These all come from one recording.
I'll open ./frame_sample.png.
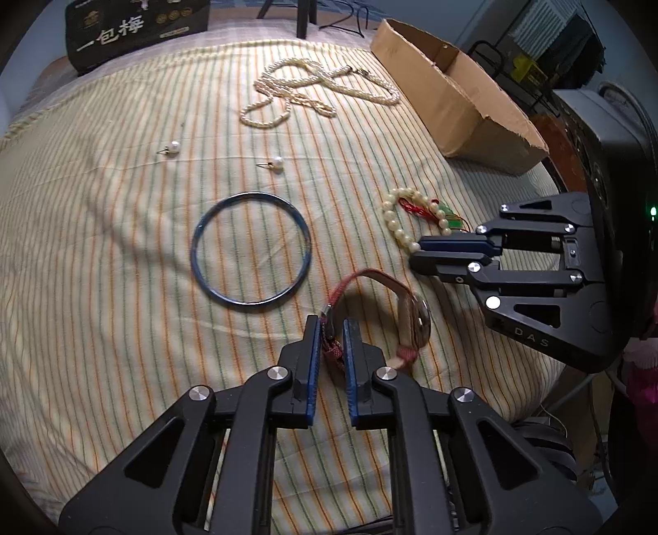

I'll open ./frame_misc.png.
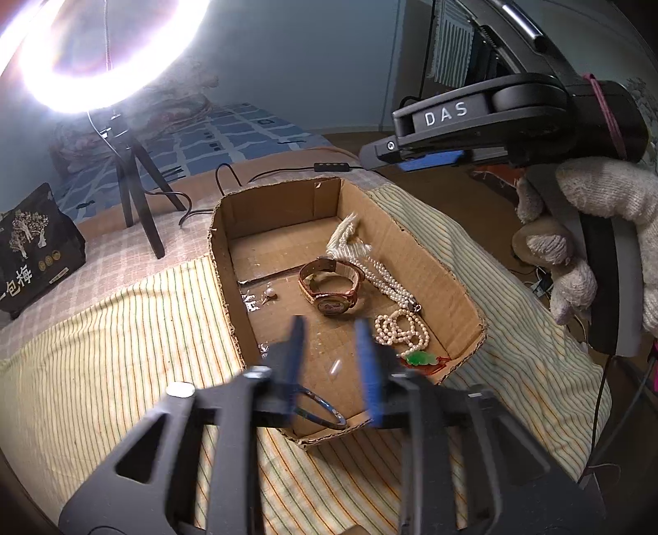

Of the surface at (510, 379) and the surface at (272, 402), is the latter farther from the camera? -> no
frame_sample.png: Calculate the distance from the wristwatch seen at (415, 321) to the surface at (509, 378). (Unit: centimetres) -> I get 11.8 cm.
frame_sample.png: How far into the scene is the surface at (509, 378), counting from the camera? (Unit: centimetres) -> Around 15.1 cm.
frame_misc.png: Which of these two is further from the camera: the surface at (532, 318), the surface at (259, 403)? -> The surface at (532, 318), I'd say.
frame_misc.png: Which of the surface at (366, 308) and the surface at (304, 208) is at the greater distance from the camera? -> The surface at (304, 208) lies farther out.
